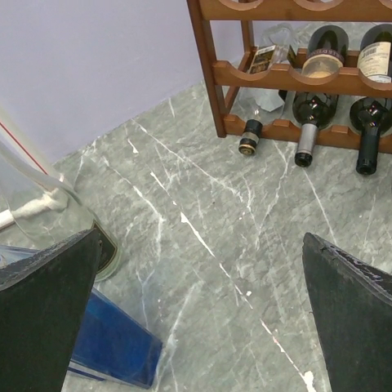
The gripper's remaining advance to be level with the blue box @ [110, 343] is 22 mm.
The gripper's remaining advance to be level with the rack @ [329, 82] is 366 mm.
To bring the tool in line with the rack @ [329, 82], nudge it right.
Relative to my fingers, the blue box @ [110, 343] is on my left.
